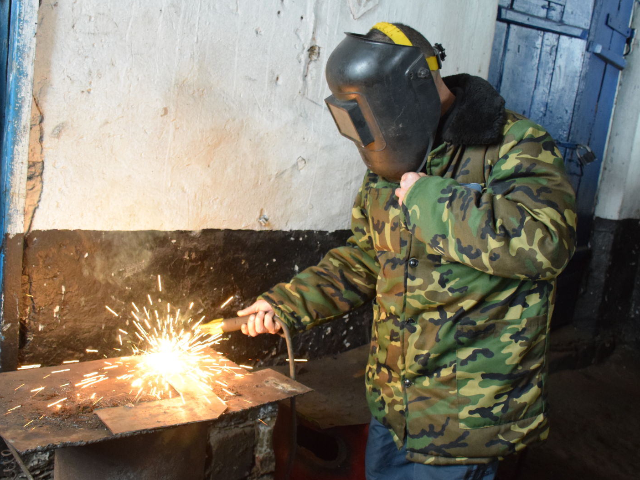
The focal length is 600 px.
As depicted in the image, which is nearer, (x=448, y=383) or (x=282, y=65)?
(x=448, y=383)

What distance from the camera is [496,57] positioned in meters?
4.24

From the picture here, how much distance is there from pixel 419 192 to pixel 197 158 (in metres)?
1.20

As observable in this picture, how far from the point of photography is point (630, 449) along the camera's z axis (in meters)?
4.12

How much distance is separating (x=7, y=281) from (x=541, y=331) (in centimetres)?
191

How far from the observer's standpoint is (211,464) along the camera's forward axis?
293cm

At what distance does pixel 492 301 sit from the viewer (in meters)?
1.94

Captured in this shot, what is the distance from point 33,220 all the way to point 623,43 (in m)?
4.96

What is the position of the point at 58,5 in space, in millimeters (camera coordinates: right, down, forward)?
(-933, -835, 2138)

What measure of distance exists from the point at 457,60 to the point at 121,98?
2.11m

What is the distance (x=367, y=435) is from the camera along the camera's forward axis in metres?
2.67

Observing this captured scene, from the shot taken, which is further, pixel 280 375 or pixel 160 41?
pixel 160 41

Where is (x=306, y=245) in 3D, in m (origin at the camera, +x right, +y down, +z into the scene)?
(-0.08, 0.03, 3.22)

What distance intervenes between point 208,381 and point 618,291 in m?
4.80

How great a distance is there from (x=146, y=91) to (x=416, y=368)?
1.51 metres

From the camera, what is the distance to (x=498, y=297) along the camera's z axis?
194cm

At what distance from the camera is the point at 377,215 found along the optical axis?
220 centimetres

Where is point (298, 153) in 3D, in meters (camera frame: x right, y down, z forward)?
(-0.11, -0.44, 3.05)

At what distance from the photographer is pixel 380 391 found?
7.29ft

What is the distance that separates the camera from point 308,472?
8.43 feet

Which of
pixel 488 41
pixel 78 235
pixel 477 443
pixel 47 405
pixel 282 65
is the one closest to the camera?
pixel 47 405

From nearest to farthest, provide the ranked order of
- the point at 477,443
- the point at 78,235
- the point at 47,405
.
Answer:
1. the point at 47,405
2. the point at 477,443
3. the point at 78,235

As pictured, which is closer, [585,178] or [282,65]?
[282,65]
